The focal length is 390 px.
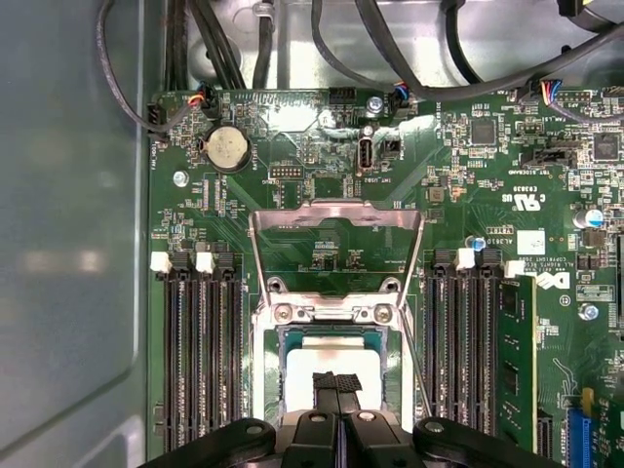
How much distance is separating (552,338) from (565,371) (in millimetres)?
17

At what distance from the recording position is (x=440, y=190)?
0.183m

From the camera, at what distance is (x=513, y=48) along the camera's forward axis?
19.8 cm

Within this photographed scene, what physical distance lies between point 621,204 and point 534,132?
2.09 inches

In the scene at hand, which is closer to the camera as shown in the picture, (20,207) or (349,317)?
(20,207)

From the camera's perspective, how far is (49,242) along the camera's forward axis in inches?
4.93

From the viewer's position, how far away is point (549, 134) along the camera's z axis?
0.183 metres

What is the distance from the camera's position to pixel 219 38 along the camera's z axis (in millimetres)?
200

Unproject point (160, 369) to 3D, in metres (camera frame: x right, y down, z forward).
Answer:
(-0.073, 0.063, 0.185)

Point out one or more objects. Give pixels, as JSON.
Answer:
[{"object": "cpu cover", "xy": [336, 209]}]

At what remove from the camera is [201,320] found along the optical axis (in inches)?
7.27

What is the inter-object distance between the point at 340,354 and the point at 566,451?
0.117 m

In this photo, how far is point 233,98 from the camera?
0.189m

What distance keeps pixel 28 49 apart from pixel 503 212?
0.642ft

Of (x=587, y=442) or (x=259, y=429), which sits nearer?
(x=259, y=429)

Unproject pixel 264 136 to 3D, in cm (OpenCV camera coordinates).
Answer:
(-2.3, -5.0, 18.8)

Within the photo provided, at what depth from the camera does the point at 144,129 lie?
18.6 cm
